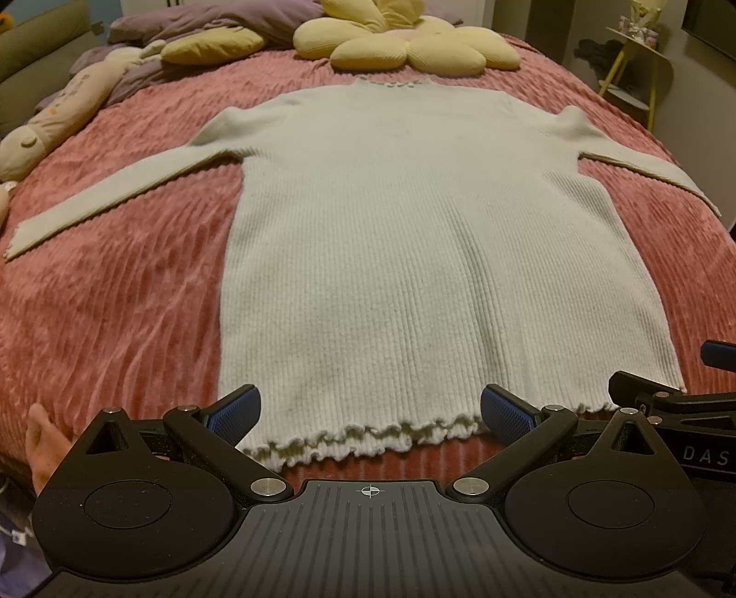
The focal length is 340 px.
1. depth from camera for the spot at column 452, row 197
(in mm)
Roughly 300 mm.
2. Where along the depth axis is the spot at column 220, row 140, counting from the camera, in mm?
Its depth is about 400 mm.
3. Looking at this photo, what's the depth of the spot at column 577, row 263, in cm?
Roughly 25.5 cm from the viewpoint.
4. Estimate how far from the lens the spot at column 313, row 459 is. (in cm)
Approximately 19.0 cm.
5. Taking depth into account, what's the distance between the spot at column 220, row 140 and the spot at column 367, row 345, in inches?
Roughly 14.4 in in a straight line.
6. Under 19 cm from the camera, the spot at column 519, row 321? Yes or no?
no
